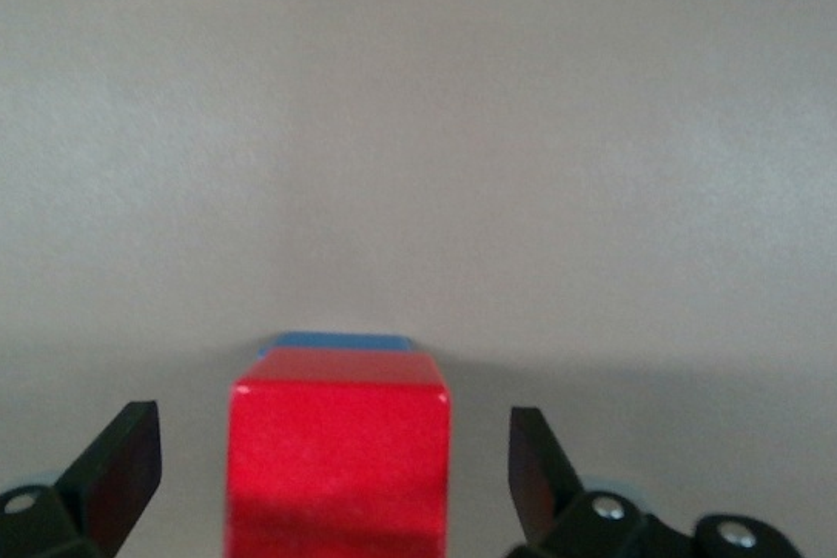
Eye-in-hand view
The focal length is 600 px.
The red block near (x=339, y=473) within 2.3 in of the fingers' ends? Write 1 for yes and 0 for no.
1

